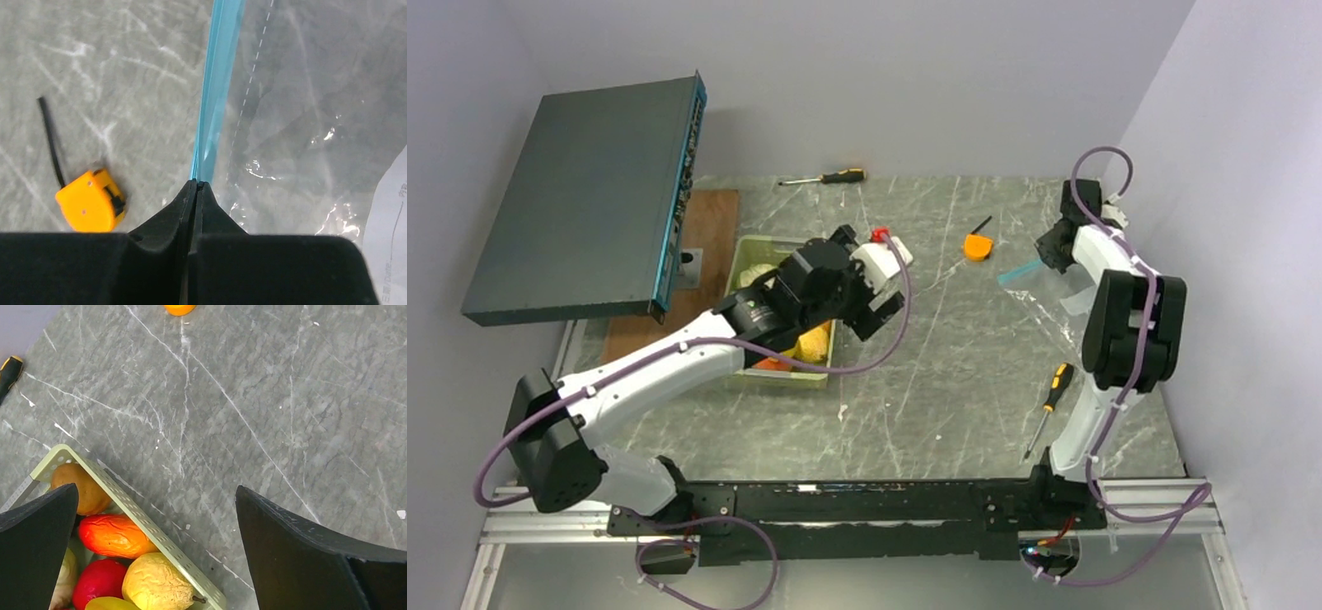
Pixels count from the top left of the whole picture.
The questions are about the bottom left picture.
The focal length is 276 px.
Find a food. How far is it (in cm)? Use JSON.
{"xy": [111, 535], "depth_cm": 34.4}
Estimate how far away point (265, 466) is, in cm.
35.5
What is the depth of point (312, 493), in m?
0.333
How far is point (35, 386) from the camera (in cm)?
50.1
